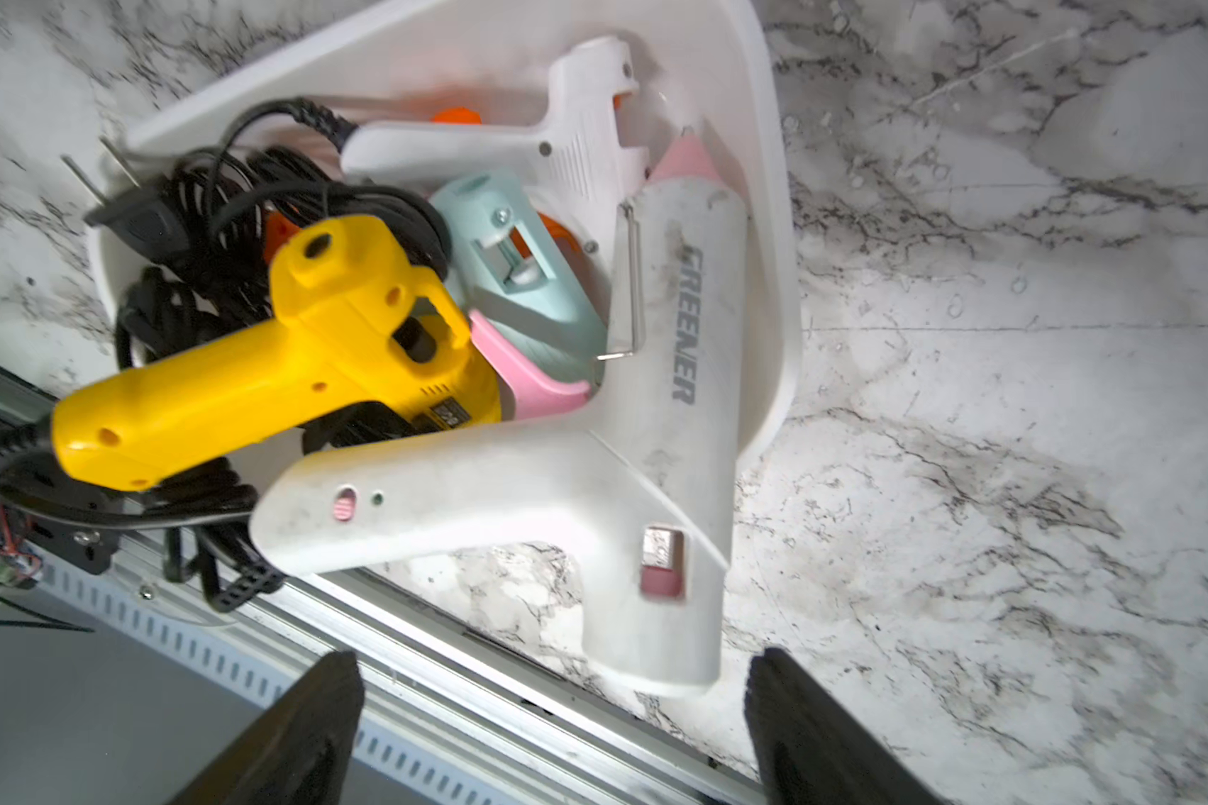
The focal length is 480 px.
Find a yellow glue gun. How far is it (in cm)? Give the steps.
Position in the image: (337, 351)
Endpoints: (103, 380), (460, 310)
Apparent size = √((460 − 103)² + (380 − 310)²) = 364 px
Real size ≈ 10.0 cm
Distance from the camera = focal length × real size ÷ apparent size = 480 × 10.0 ÷ 364 = 13.2 cm
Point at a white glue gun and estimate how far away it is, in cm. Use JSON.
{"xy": [611, 479], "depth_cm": 12.3}
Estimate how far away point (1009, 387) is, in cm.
19.8
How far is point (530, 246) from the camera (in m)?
0.151
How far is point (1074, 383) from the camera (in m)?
0.194
